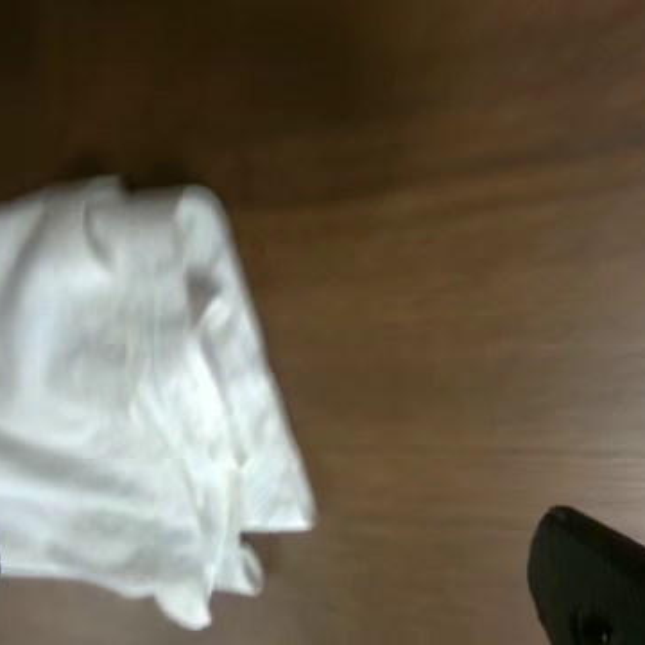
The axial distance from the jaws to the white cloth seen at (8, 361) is 138 millimetres.
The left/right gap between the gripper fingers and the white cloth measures 106 millimetres to the left.
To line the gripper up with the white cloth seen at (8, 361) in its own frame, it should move 106 millimetres to the left and 43 millimetres down.
